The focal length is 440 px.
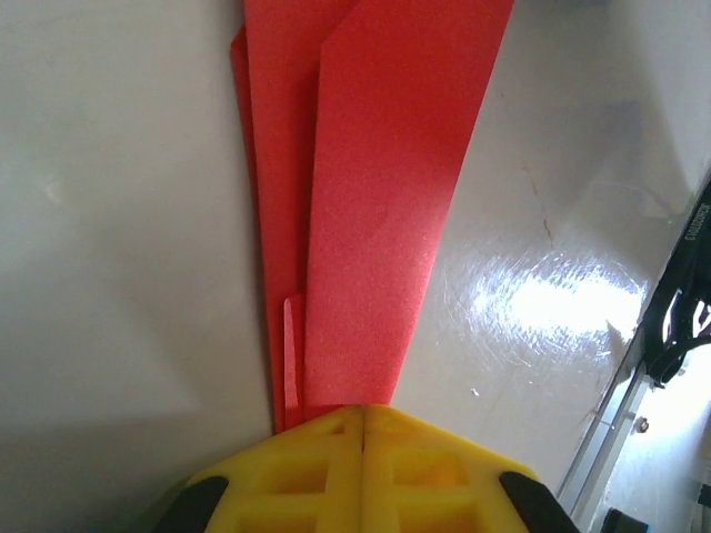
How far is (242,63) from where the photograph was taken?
6.4 centimetres

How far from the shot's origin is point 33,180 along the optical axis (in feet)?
0.16

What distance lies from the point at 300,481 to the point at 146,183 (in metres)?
0.05

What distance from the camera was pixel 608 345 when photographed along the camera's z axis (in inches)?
8.46

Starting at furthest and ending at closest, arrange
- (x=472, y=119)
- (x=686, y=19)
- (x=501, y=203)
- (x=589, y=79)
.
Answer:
(x=686, y=19) → (x=589, y=79) → (x=501, y=203) → (x=472, y=119)

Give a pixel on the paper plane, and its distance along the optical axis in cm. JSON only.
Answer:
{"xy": [367, 200], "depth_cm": 7.6}

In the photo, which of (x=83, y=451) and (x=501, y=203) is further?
(x=501, y=203)

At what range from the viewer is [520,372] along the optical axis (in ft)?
0.49

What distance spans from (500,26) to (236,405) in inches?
3.30

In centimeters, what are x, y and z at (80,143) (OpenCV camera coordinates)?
(-3.4, -1.5, 5.3)

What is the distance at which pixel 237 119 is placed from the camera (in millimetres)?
66

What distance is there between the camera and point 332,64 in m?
0.07

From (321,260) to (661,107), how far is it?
222mm

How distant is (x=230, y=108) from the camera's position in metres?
0.07

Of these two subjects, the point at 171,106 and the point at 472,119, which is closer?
the point at 171,106

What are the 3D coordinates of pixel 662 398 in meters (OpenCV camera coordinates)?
(0.229, 0.099, 0.323)

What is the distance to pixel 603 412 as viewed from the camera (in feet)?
0.74

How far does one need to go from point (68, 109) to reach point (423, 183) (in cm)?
5.6
